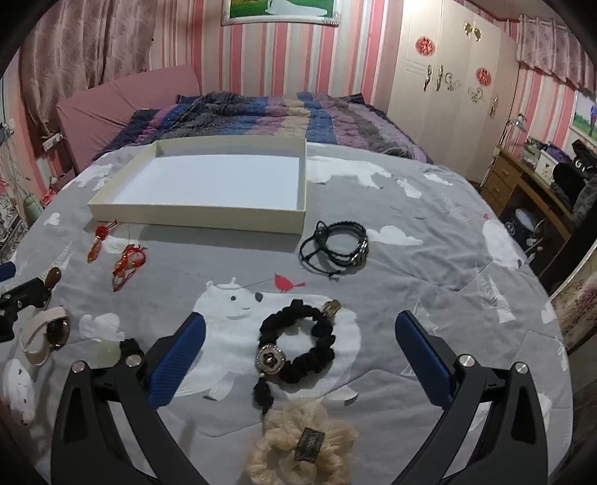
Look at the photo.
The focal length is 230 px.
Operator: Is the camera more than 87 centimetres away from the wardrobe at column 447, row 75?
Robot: yes
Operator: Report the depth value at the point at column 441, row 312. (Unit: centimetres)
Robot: 20.2 centimetres.
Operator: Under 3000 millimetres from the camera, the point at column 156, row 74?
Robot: yes
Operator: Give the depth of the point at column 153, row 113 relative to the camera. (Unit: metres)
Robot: 1.229 metres.
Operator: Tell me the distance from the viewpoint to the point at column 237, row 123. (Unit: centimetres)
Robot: Looks like 126.4 centimetres.
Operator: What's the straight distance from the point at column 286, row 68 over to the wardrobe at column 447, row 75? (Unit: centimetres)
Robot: My estimate is 179.8 centimetres.
